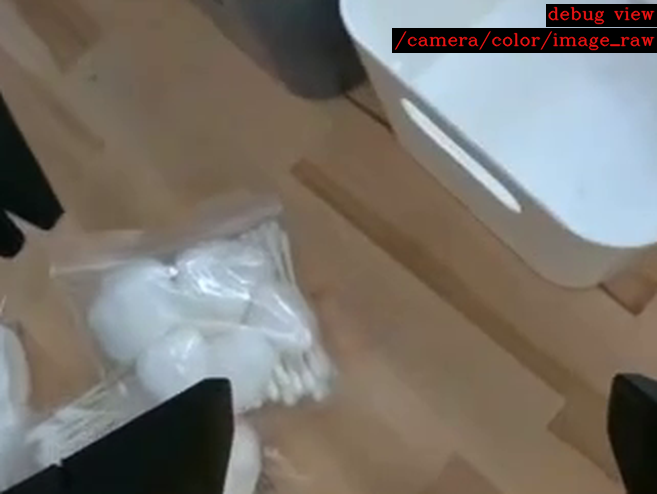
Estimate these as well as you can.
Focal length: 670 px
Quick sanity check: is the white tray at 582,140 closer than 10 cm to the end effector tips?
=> no
